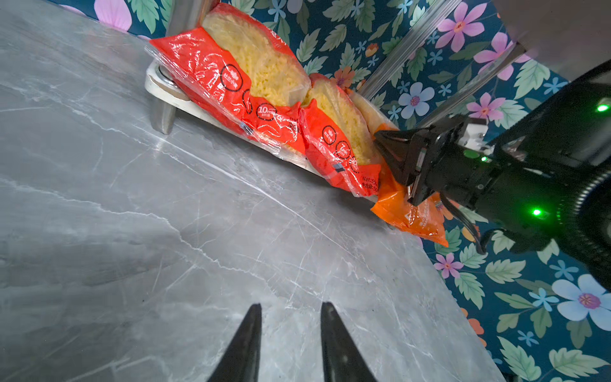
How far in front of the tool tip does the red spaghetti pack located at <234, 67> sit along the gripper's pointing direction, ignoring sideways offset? ~16.7 centimeters
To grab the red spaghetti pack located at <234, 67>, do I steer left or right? left
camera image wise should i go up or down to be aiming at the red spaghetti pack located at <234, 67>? up
